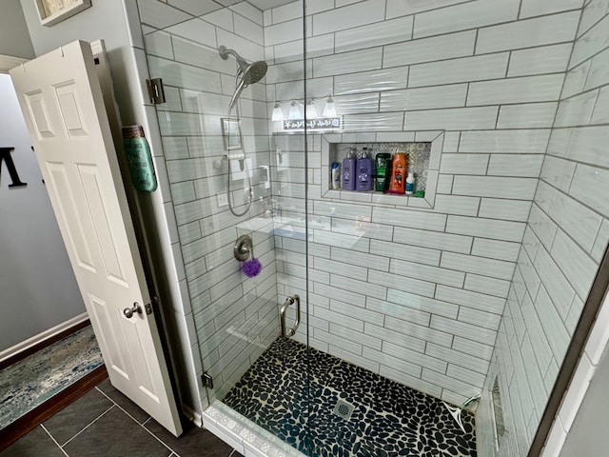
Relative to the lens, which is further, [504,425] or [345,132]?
[345,132]

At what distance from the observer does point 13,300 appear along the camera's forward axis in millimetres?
2006

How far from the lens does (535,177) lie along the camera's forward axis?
1.18 meters

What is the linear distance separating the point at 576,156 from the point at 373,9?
1.11m

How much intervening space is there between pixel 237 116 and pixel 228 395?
176 cm

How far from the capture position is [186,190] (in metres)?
1.30

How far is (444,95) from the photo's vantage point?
1.27 m

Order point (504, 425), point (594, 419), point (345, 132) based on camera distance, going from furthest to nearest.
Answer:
1. point (345, 132)
2. point (504, 425)
3. point (594, 419)

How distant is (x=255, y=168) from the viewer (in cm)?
175

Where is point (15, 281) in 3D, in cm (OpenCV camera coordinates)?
(-220, 40, 201)

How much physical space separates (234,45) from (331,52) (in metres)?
0.54

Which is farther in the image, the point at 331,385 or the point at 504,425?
the point at 331,385

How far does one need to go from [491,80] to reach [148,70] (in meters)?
1.45

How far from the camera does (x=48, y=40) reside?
126 centimetres

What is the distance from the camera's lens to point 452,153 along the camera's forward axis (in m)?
1.32

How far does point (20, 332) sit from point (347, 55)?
3086 mm

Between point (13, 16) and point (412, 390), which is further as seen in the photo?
point (412, 390)

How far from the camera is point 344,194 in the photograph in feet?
5.54

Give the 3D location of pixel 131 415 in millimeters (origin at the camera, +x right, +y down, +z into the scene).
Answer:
(-1078, 1168, 1645)

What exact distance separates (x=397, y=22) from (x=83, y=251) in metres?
1.98

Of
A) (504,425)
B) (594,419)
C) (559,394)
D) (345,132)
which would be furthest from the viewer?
(345,132)

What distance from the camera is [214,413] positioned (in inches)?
61.5

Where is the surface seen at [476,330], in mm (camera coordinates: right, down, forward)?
(976, 581, 1496)
